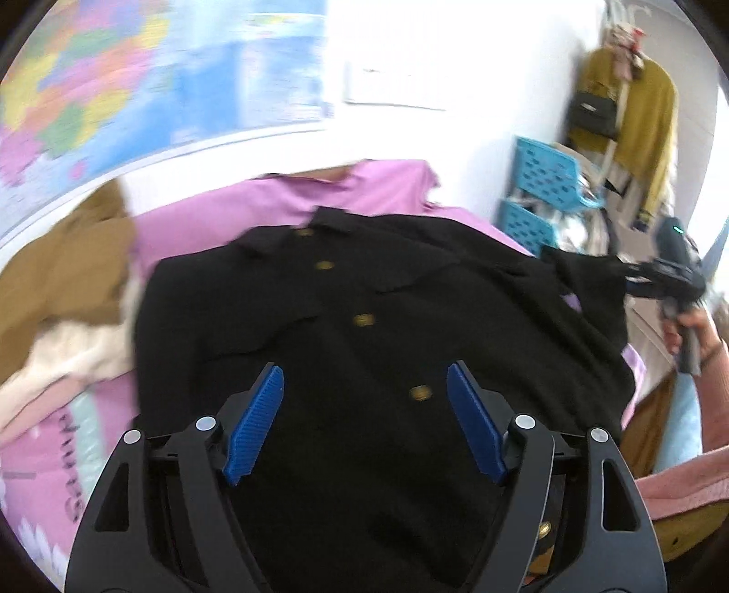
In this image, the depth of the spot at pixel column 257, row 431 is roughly 0.084 metres.
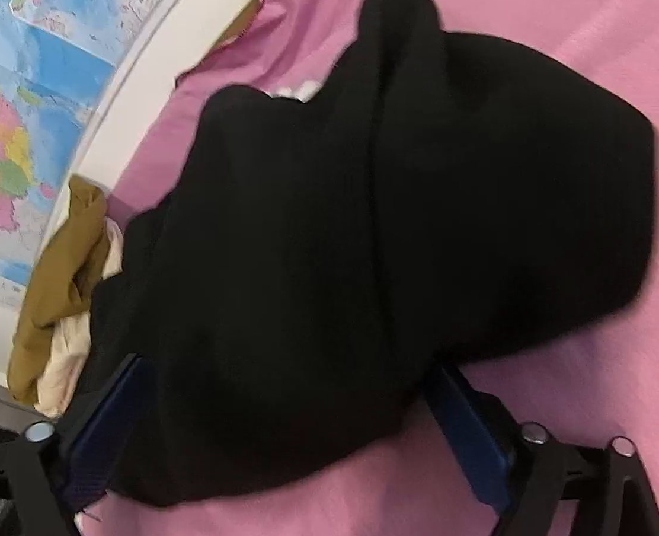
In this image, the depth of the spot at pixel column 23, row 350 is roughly 0.385 metres.
